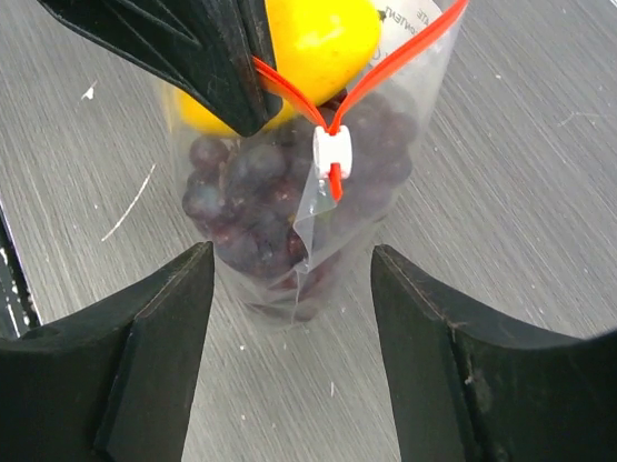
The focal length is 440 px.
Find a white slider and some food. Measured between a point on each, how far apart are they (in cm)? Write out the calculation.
White slider: at (331, 150), depth ≈ 12.6 cm
Food: at (324, 26), depth ≈ 19.8 cm
Gap in the image plane ≈ 6.5 cm
Depth gap = 19.8 - 12.6 = 7.2 cm
Total distance = √(gap in the image plane² + depth gap²) = √(6.5² + 7.2²) = 9.7 cm
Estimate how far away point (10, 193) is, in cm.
36.2
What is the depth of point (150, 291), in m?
0.10
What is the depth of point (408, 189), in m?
0.41
